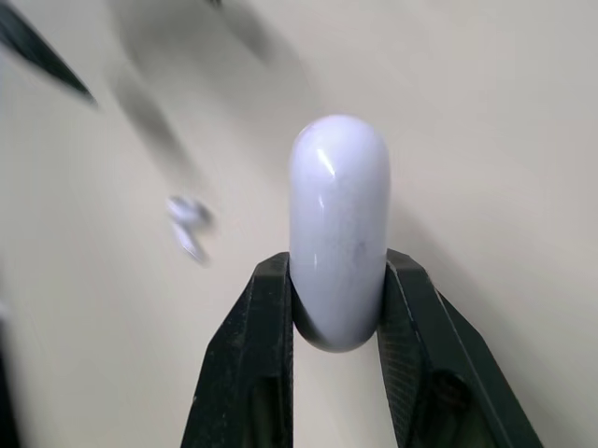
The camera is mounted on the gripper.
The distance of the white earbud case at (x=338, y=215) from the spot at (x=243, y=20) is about 202mm.
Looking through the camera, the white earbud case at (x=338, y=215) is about 71mm away.
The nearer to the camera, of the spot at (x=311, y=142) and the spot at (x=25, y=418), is the spot at (x=311, y=142).
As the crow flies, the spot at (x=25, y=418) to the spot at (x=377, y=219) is 207mm.
